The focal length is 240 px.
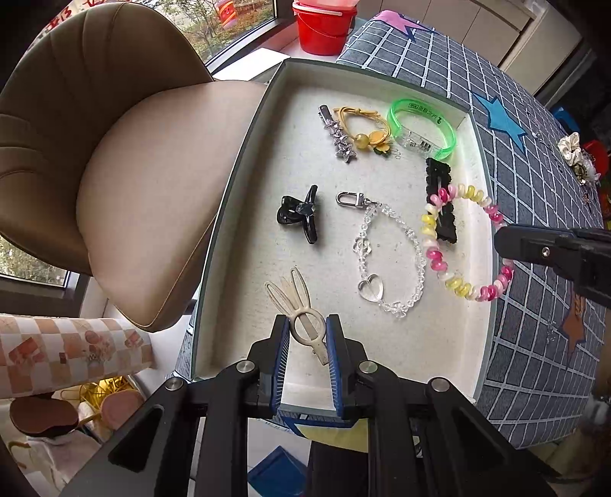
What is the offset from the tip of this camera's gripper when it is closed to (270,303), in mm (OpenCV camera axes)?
(-27, -4, 37)

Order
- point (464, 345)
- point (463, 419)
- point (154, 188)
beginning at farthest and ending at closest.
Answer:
point (154, 188) → point (464, 345) → point (463, 419)

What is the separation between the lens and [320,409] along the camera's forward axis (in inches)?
5.04

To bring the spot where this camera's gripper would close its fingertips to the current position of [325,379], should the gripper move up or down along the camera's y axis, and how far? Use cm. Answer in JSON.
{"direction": "down", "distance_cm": 5.3}

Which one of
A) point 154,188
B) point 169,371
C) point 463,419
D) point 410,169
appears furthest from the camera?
point 169,371

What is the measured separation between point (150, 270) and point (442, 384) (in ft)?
1.17

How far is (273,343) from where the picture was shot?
0.10 metres

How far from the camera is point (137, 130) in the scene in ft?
1.11

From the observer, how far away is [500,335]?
170 millimetres

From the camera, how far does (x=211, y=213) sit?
1.013 ft

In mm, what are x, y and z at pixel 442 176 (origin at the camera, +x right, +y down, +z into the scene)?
(125, -79, 184)

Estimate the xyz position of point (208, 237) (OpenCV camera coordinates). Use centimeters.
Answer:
(-14.2, -3.4, 31.3)

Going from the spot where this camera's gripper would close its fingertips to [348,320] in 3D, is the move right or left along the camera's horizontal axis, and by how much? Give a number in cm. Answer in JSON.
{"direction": "right", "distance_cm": 2.9}

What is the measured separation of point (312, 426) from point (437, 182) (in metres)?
0.23

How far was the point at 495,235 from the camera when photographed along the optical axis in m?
0.11

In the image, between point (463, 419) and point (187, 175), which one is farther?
point (187, 175)

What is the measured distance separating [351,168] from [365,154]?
22 mm

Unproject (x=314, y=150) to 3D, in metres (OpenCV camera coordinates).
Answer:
(0.005, -0.096, 0.189)

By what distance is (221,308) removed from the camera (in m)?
0.16

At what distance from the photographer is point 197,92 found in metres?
0.36

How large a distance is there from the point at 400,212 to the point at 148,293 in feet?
1.10

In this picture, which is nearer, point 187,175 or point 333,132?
point 333,132

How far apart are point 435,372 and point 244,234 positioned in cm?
19.3

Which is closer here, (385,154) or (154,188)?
(385,154)

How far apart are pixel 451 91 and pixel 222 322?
39.9cm

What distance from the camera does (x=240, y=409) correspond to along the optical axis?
0.196ft

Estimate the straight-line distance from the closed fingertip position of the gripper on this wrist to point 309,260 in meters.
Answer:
0.05
